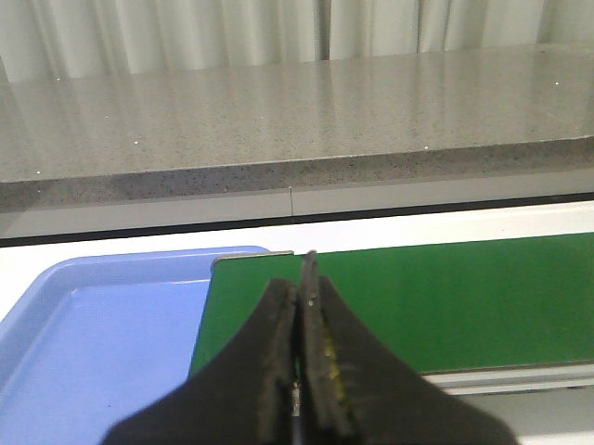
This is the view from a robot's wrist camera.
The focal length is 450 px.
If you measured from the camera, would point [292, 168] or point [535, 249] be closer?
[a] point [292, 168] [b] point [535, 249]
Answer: [b] point [535, 249]
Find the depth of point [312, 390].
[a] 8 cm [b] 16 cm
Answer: [a] 8 cm
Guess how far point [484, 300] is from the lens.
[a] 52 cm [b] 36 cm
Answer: [b] 36 cm
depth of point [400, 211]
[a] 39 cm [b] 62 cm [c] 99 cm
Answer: [b] 62 cm
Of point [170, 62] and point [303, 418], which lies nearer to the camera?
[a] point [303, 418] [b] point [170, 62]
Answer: [a] point [303, 418]
